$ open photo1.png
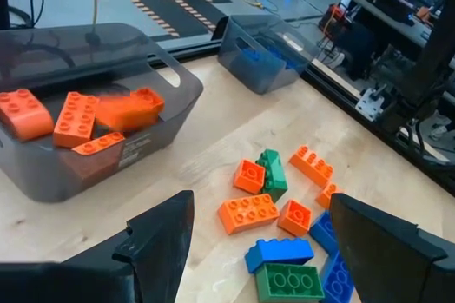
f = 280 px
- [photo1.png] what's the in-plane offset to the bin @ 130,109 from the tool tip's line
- left 12.7 cm, up 0.1 cm
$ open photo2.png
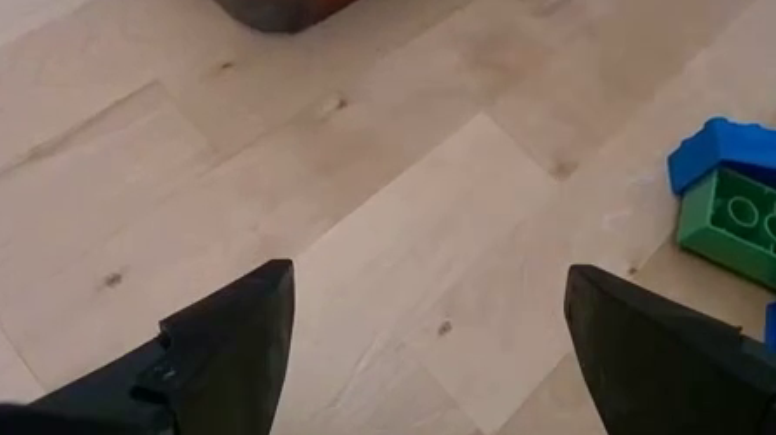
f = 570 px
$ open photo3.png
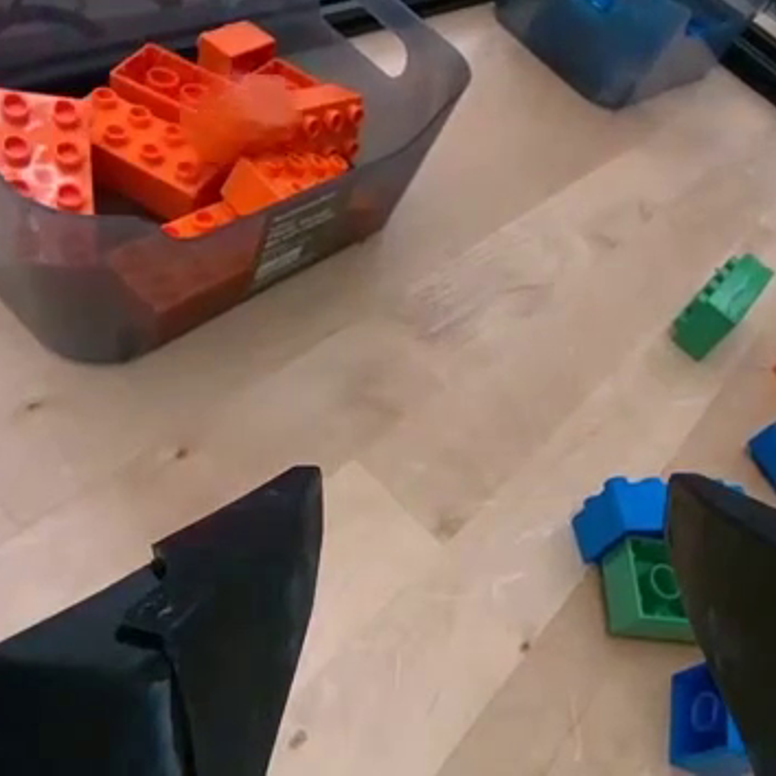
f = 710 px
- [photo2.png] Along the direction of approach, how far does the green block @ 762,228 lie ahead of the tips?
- 11.6 cm
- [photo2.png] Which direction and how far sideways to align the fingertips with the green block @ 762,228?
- right 14.7 cm
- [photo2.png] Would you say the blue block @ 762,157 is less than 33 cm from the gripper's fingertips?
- yep
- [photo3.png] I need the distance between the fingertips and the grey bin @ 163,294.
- 17.4 cm
